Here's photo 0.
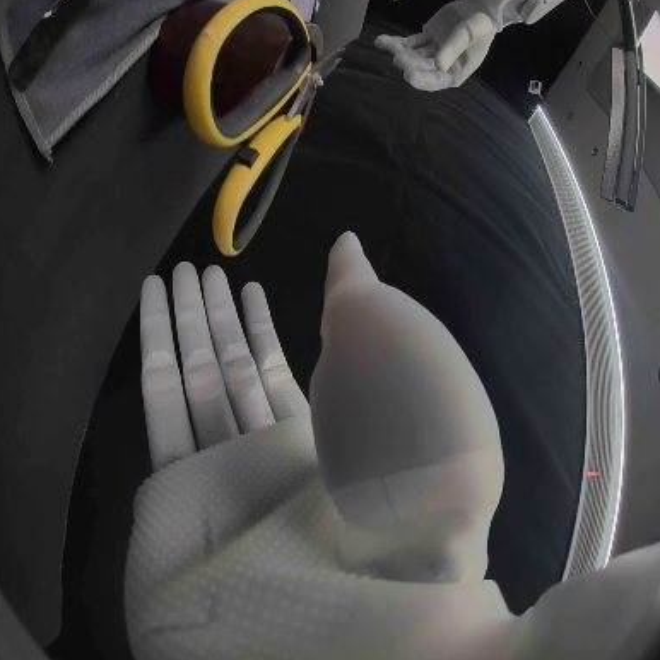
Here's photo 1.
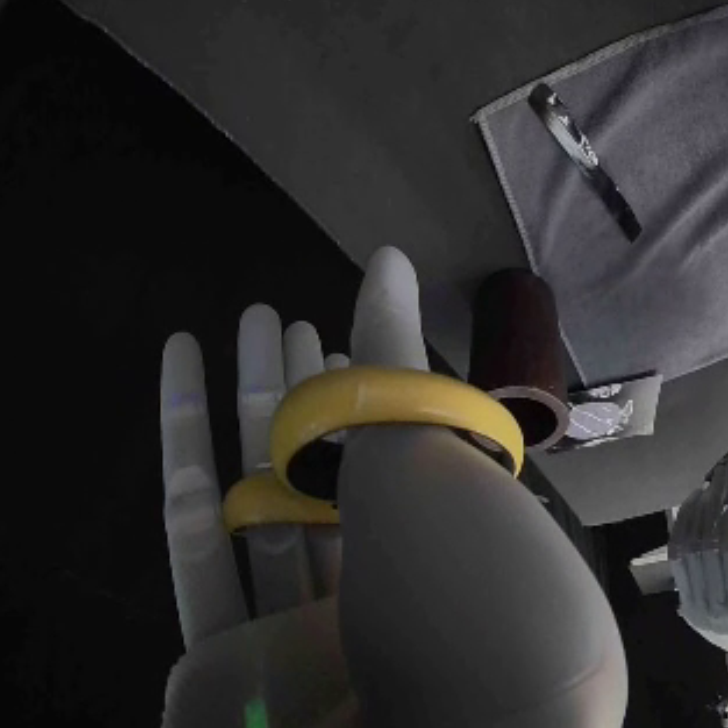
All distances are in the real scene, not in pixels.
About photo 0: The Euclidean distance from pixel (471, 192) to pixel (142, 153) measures 46.3 inches.
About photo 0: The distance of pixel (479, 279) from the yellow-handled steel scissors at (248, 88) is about 36.5 inches.
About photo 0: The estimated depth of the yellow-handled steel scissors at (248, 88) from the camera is 3.9 inches.
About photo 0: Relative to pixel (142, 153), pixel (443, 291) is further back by 23.8 inches.
